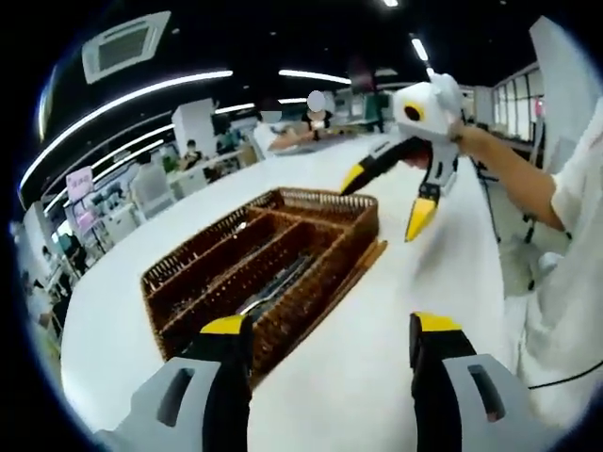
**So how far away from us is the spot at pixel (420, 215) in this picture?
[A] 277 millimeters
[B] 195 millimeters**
[B]

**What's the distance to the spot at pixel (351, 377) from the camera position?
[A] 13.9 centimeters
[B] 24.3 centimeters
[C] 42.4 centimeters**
[A]

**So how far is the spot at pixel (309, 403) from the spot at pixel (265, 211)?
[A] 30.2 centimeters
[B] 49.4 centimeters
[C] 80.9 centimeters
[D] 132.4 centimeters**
[A]

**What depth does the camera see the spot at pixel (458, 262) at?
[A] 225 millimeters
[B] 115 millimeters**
[A]

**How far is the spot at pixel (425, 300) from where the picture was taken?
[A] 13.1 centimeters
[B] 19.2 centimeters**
[B]

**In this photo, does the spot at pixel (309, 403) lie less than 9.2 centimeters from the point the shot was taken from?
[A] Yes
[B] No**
[B]

